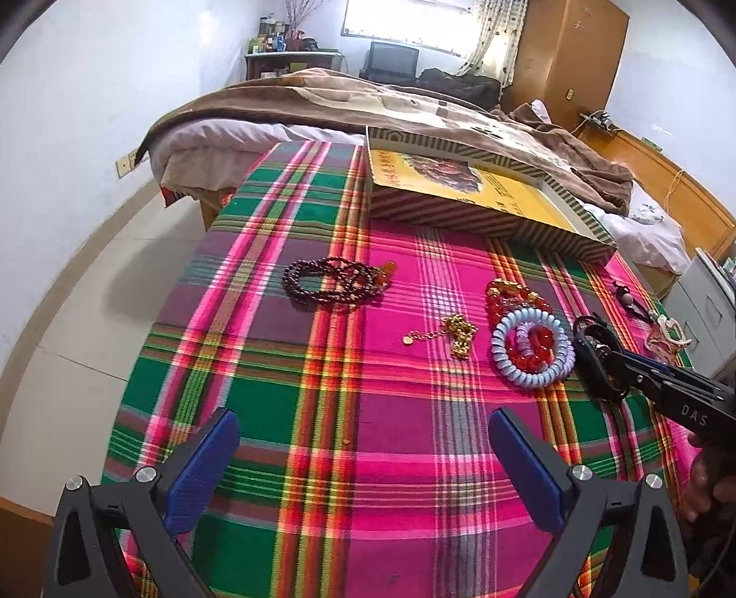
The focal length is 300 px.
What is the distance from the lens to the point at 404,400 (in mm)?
150

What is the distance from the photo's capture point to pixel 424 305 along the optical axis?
0.663 ft

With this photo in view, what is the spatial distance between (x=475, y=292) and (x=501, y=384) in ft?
0.261

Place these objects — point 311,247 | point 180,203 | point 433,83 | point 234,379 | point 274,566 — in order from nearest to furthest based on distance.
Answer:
point 274,566 → point 234,379 → point 311,247 → point 180,203 → point 433,83

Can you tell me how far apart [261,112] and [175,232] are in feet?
2.340

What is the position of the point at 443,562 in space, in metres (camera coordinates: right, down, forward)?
(0.035, 0.116, 0.092)

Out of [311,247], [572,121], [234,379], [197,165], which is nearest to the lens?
[234,379]

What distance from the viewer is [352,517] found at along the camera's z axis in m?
0.105

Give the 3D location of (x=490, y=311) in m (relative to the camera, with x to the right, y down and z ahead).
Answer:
(0.089, 0.008, 0.204)

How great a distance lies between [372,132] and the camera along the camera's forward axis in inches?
15.99

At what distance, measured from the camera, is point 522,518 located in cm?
10.7

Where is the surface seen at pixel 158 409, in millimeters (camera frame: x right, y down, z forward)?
(-109, 55, 120)

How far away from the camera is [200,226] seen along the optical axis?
106.1cm

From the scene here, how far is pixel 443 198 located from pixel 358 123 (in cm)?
55.5

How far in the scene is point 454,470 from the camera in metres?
0.125

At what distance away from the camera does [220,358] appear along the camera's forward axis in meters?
0.149

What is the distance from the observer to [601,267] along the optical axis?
1.011ft

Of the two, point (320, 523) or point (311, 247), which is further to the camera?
point (311, 247)

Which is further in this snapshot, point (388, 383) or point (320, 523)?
point (388, 383)

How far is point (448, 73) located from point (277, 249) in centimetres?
263.3

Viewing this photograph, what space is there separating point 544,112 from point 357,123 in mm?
1775

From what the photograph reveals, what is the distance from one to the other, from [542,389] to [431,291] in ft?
0.344

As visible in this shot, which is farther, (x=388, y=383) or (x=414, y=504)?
(x=388, y=383)
